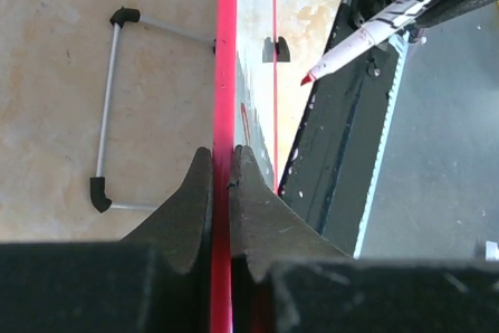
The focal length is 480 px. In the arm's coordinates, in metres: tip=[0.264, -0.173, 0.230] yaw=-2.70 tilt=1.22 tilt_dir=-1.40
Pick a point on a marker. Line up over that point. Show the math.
Marker: pixel (413, 3)
Spot straight below the gripper: (34, 194)
Gap right in the picture ≈ 0.073 m
Gap up in the picture ≈ 0.063 m
Picture right, in the arm's axes = (cos(yaw), sin(yaw)) = (cos(-2.70), sin(-2.70)) = (-0.904, -0.427)
Picture up, in the arm's axes = (-sin(yaw), cos(yaw)) = (0.427, -0.904)
Move = gap right × picture right + gap up × picture up = 0.073 × (-0.904, -0.427) + 0.063 × (0.427, -0.904) = (-0.039, -0.088) m
New position = tip + move = (0.264, -0.173) + (-0.039, -0.088) = (0.225, -0.261) m
Length of the move = √((-0.039)² + (-0.088)²) = 0.096 m
Lined up to begin with (within 0.02 m)? 0.096 ≥ 0.02, so no
